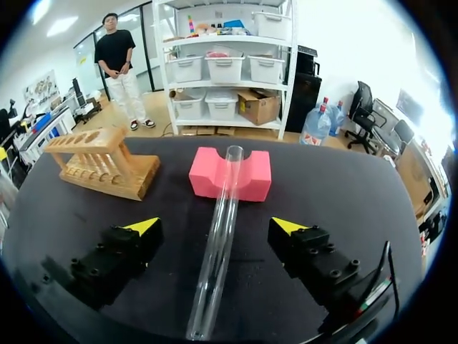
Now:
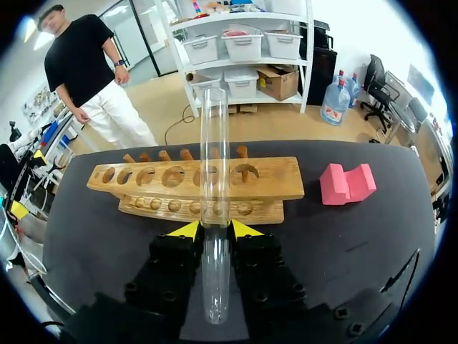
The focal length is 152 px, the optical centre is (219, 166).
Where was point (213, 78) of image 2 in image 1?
[195, 98]
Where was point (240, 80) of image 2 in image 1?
[220, 102]
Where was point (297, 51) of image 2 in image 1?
[277, 75]
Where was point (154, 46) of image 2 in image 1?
[153, 60]
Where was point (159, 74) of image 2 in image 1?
[154, 89]
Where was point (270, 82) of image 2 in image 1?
[249, 105]
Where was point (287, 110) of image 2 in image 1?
[264, 135]
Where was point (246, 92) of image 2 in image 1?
[224, 114]
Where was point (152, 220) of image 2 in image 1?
[73, 185]
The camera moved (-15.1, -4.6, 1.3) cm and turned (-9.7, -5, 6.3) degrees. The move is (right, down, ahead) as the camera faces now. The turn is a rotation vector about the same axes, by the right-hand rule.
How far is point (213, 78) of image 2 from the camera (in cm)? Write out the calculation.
In image 1: (195, 98)
Lens distortion: too large to triangulate
Estimated depth ≈ 125.2 cm
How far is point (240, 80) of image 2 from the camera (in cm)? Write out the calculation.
In image 1: (220, 102)
Lens distortion: too large to triangulate
Estimated depth ≈ 116.2 cm
